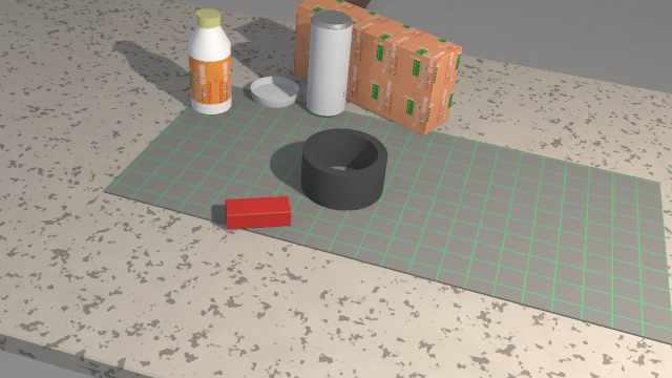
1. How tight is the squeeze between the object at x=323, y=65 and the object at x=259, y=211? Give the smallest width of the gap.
205 mm
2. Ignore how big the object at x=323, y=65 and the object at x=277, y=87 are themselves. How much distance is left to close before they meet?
16 mm
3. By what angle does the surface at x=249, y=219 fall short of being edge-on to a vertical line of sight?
1 degree
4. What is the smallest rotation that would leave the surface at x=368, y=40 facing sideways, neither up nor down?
1 degree
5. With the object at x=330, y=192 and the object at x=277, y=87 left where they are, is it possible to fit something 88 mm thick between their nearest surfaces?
Yes
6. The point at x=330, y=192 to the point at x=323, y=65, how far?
203 mm
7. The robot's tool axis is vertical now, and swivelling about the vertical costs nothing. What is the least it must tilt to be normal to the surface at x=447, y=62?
89 degrees
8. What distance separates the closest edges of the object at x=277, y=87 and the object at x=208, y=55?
29 mm
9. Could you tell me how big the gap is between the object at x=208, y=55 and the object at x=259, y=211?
211 mm
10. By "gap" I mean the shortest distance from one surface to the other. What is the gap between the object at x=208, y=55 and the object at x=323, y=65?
102 mm
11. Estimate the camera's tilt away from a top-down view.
53 degrees
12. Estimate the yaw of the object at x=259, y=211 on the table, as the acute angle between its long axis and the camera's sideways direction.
10 degrees
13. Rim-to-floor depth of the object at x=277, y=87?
10 mm
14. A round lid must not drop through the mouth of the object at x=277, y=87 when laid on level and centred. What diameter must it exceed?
65 mm
